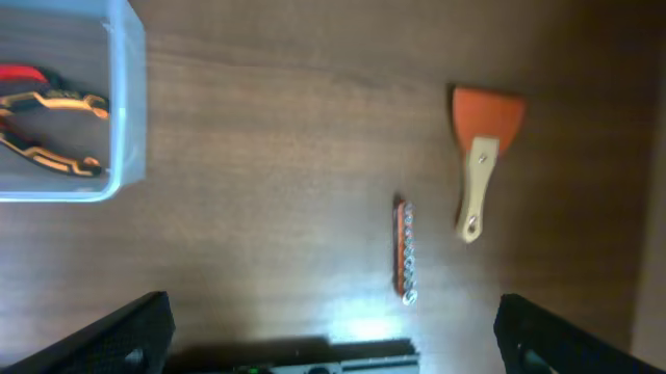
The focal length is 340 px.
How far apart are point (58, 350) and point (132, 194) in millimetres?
331

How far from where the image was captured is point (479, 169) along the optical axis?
41.1 cm

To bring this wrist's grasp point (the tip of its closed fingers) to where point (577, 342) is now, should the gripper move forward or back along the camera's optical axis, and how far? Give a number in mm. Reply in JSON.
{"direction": "back", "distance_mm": 29}

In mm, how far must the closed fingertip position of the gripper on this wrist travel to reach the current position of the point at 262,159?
297

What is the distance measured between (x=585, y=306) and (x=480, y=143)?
11.85 inches

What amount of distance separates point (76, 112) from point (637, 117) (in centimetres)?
70.3

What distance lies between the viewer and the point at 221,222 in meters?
0.371

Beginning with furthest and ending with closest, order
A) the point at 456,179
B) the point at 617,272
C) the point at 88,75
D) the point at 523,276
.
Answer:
the point at 617,272, the point at 523,276, the point at 456,179, the point at 88,75

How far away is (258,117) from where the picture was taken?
0.370 metres

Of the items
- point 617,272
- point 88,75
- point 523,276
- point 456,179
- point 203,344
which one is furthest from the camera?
point 617,272

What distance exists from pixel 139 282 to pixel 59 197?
14.3 centimetres

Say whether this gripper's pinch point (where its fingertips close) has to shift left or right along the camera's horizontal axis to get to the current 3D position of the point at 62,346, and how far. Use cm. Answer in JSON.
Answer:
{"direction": "left", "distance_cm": 5.0}

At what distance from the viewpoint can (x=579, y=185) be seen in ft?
1.516

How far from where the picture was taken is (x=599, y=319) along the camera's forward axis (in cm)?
48.8

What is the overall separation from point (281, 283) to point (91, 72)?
29.7 cm

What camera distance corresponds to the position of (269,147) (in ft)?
1.230

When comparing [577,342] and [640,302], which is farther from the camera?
[640,302]

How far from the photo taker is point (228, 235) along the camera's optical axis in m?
0.374

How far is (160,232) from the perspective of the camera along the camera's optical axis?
0.360 m

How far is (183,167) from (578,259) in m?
0.533

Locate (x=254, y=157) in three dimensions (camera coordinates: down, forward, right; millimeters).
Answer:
(-31, 373, -83)

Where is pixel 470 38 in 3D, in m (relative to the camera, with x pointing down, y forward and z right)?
(-0.181, 0.414, 0.174)

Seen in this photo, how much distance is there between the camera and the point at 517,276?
454 mm

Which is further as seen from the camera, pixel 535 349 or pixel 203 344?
pixel 203 344

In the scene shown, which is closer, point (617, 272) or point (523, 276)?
point (523, 276)

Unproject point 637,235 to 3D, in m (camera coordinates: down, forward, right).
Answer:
(0.073, 0.489, 0.450)

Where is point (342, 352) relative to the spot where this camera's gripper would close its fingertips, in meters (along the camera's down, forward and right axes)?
(0.170, 0.317, 0.016)
